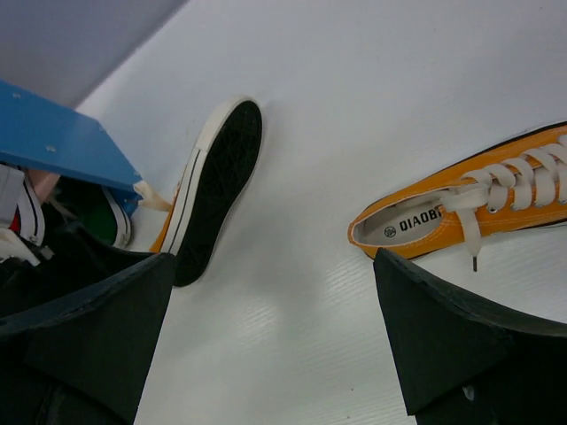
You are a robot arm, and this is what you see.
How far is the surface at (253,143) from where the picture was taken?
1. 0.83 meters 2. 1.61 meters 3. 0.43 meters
3
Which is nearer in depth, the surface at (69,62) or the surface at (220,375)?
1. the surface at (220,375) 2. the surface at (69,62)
1
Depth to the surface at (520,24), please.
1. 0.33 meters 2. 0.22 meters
1
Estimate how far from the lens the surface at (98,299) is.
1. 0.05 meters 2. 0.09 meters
2
